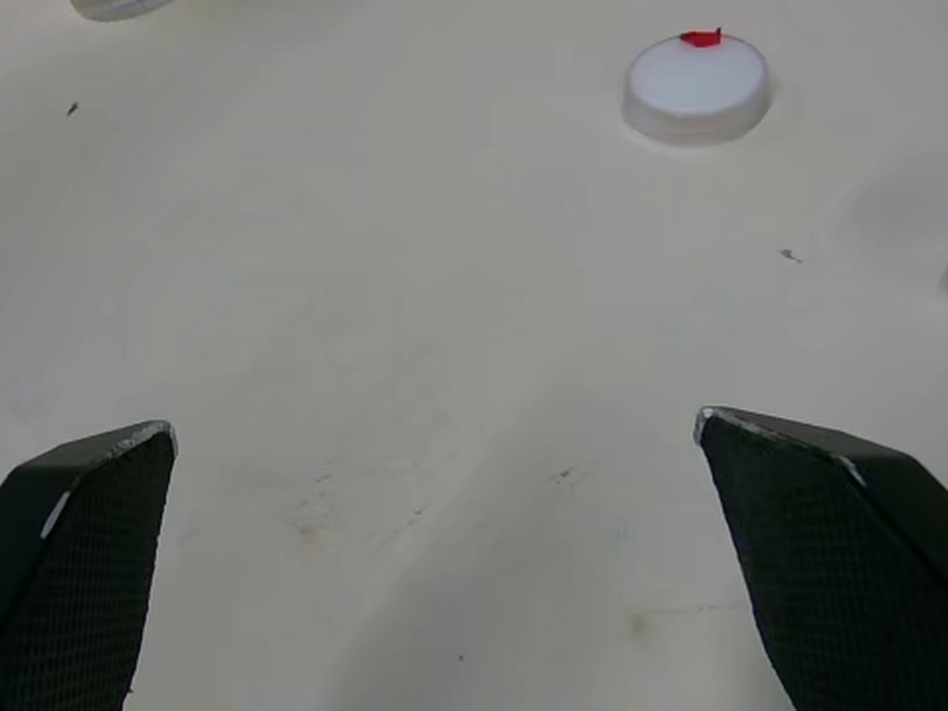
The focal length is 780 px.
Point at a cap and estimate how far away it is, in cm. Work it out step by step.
Pixel: (695, 84)
Edges: (624, 87), (770, 87)
Size in the image = 770 - 624 = 146 px
Actual size: about 4.1 cm
Distance from the camera = focal length * actual size / size in the image = 780 * 4.1 / 146 = 21.9 cm
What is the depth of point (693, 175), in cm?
22.0
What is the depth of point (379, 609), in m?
0.163
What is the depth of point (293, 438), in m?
0.196
